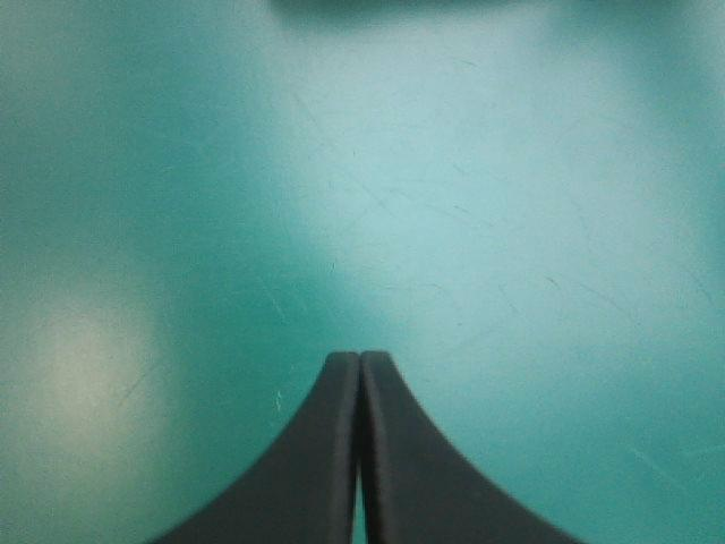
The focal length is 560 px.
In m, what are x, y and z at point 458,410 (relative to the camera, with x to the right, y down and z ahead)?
(0.050, 0.083, 0.280)

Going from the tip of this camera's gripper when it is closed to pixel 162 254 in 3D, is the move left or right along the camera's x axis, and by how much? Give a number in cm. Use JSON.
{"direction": "left", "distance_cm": 9.6}

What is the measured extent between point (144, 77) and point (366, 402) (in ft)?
0.775

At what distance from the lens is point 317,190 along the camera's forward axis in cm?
27.9

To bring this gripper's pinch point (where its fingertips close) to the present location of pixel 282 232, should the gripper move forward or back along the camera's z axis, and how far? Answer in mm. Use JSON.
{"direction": "forward", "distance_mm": 157}

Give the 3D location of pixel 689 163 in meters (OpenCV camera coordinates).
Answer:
(0.172, -0.042, 0.295)

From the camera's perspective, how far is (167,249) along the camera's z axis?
0.273 m

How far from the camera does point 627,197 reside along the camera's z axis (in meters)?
0.291

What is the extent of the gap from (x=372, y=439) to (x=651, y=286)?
252 mm

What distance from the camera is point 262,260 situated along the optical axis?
27.6 centimetres

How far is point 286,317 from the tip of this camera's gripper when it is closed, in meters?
0.160

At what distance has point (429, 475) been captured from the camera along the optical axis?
0.239 feet

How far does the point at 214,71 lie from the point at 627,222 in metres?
0.223

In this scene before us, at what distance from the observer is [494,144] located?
11.31 inches

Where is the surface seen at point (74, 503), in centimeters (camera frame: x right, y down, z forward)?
(-13.3, 12.2, 26.5)

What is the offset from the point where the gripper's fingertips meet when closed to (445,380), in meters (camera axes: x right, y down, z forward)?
(0.042, 0.037, 0.160)

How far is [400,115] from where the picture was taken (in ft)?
0.933

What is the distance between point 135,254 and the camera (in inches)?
10.70

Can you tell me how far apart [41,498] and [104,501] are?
1.14 inches

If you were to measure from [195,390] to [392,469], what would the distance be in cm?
21.7

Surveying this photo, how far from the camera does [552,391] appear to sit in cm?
28.5

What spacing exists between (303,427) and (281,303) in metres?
0.193
